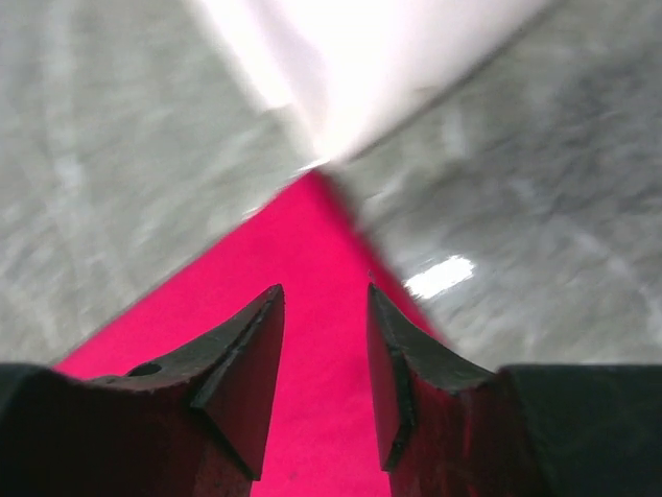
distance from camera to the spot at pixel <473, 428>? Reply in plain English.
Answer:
I'd say 0.041m.
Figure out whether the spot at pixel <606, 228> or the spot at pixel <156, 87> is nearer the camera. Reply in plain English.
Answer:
The spot at pixel <606, 228>, by the look of it.
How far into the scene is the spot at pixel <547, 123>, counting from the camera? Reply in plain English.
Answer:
I'd say 0.137m.
